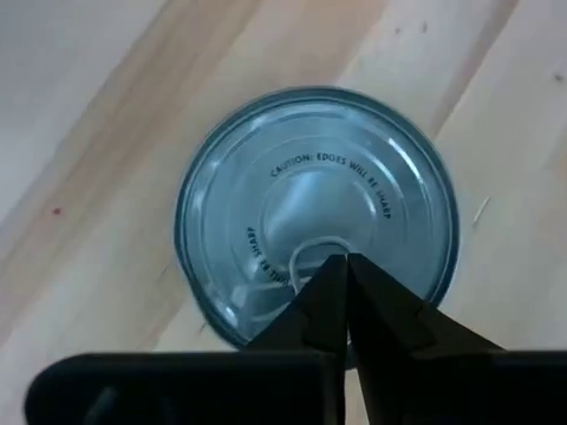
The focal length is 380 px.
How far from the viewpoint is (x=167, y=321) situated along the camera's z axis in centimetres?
14.2

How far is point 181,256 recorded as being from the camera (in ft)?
0.413

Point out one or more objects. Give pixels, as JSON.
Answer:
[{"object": "pull ring", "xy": [318, 250]}]

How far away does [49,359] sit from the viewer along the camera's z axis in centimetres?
14.2

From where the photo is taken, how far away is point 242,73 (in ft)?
0.510

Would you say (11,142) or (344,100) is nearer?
(344,100)

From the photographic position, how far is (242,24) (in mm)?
159

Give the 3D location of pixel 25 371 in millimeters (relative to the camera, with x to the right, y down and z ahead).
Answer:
(-90, 55, 142)

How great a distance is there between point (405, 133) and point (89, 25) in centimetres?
13.4

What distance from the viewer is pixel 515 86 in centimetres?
15.1

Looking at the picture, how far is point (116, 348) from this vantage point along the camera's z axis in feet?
0.465

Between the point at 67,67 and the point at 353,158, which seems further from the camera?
the point at 67,67

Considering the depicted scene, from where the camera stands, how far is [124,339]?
0.142m

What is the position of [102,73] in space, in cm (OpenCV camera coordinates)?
(-7.1, -5.5, 15.7)

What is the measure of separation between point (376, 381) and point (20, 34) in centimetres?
18.3

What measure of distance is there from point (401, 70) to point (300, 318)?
0.123m

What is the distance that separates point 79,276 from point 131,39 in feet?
0.312
